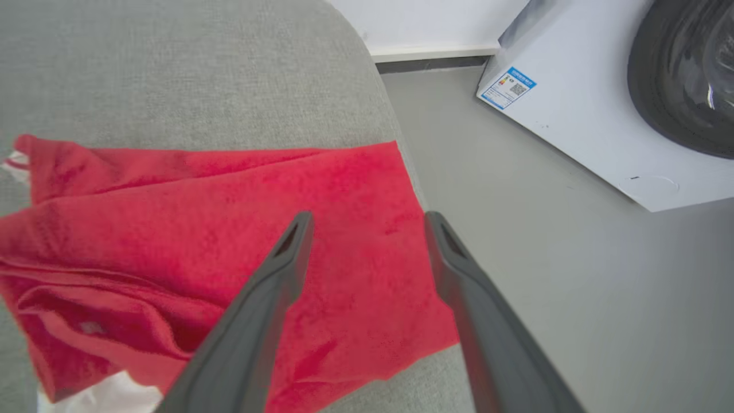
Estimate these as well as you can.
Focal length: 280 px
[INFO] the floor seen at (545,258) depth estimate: 61.6 centimetres.
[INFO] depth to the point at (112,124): 16.5 centimetres.
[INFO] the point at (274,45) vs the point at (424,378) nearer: The point at (424,378).
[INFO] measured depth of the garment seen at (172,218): 14.4 centimetres.
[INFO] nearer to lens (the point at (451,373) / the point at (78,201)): The point at (78,201).
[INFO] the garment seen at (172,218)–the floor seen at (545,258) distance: 69.5 centimetres.
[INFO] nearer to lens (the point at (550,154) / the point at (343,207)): The point at (343,207).
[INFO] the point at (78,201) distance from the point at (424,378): 20.7 centimetres.
